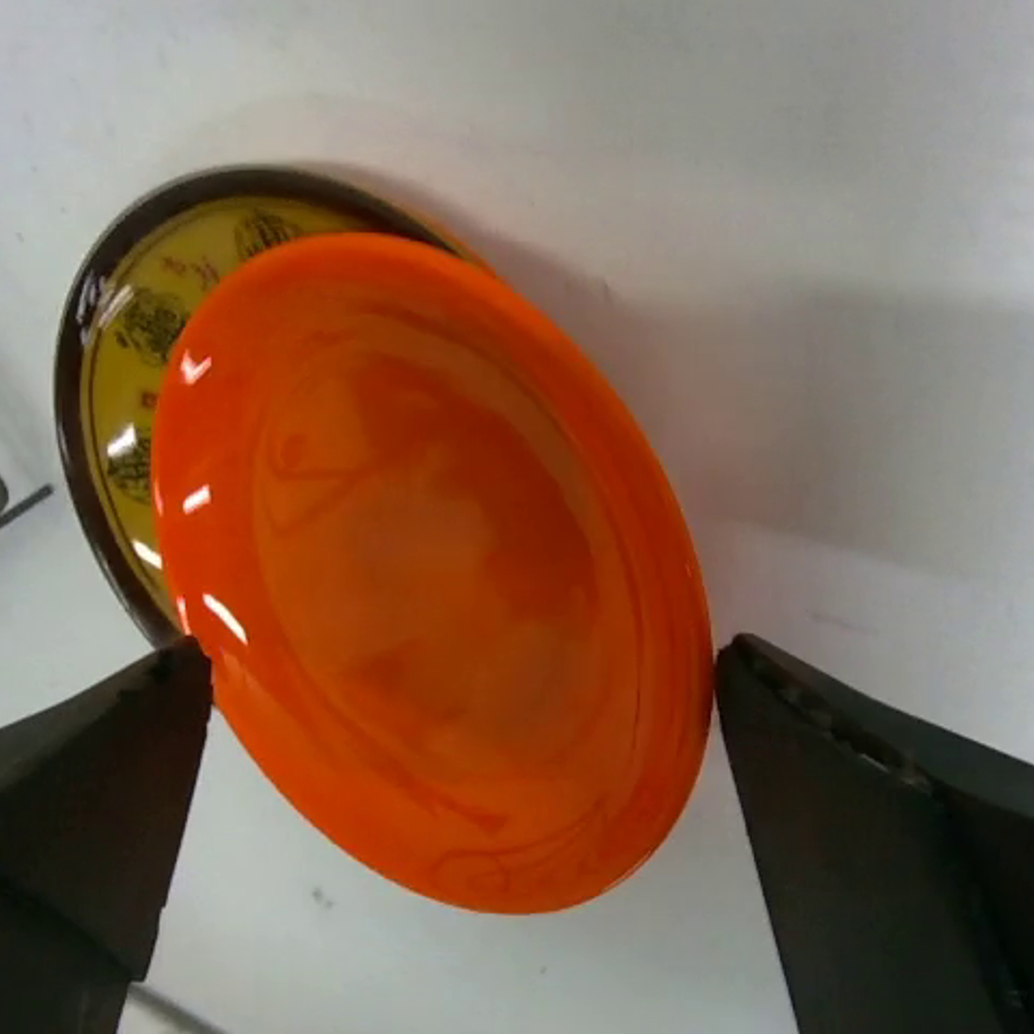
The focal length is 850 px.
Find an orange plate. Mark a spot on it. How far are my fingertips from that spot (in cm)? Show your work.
Where the fingertips would meet: pixel (456, 651), depth: about 14.9 cm
Orange plate: pixel (442, 569), depth: about 18.7 cm
Forward = object depth - fingertip depth = 18.7 - 14.9 = 3.8 cm
Right of the fingertips: about -0.4 cm
Down from the fingertips: about -1.2 cm
Distance = sqrt(forward^2 + right^2 + down^2) = sqrt(3.8^2 + (-0.4)^2 + (-1.2)^2) = 4.0 cm
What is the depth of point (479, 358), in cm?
15.7
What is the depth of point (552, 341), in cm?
13.9
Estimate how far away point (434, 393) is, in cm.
17.1
